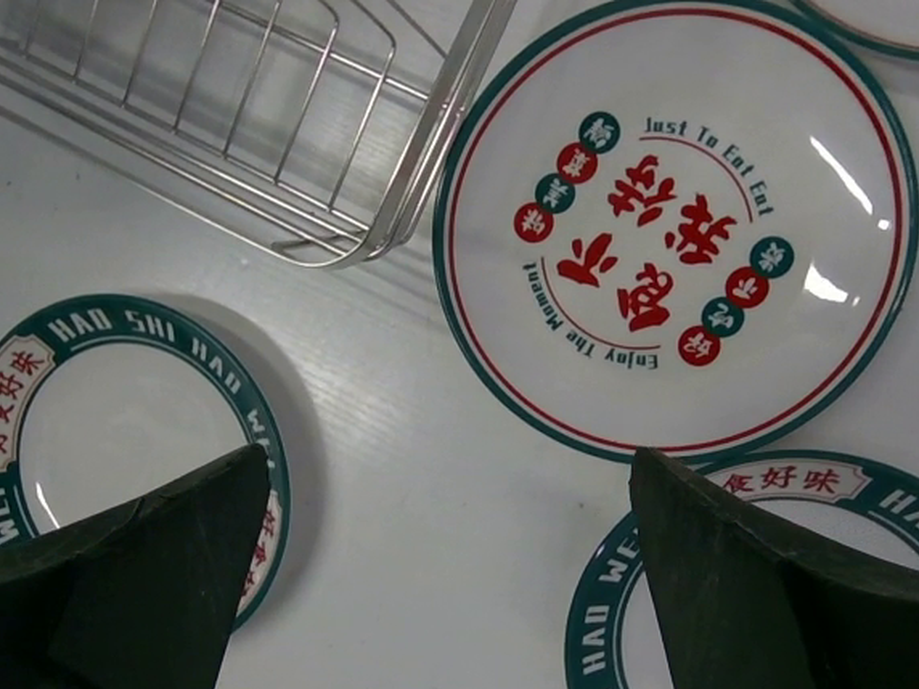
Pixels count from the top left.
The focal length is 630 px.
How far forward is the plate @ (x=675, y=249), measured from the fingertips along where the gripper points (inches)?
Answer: 5.9
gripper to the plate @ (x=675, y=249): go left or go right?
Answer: right
